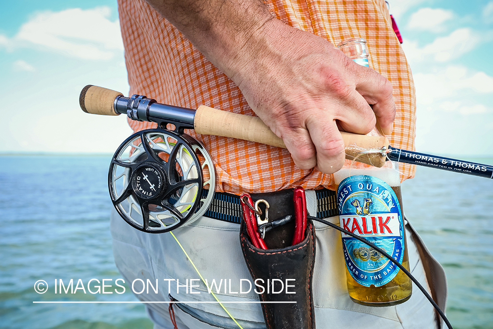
**Question:** how far the fly reel near (x=161, y=180) from the kalik beer bottle near (x=373, y=222)
(a) 12.6 cm (b) 30.7 cm (c) 8.1 cm (d) 19.7 cm
**Answer:** d

**Question:** From this vantage point, how far off is the spot at (x=204, y=236)?
(a) 40.8 cm (b) 20.0 cm
**Answer:** a

**Question:** how far away is the fly reel near (x=161, y=180) from the camera in this shot
(a) 71.0 cm (b) 39.0 cm (c) 129.2 cm (d) 21.4 cm
**Answer:** b

